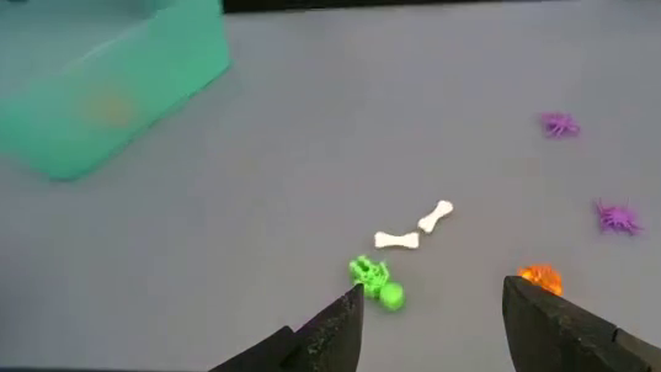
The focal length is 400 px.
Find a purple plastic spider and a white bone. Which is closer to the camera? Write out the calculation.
Purple plastic spider: at (560, 127), depth ≈ 29.2 cm
White bone: at (428, 221), depth ≈ 23.8 cm
Depths: 23.8 < 29.2
Closer to the camera: white bone
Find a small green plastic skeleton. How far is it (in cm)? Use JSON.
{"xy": [368, 272], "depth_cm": 21.0}
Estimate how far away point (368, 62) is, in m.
0.349
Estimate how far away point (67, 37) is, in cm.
33.3
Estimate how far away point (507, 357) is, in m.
0.190
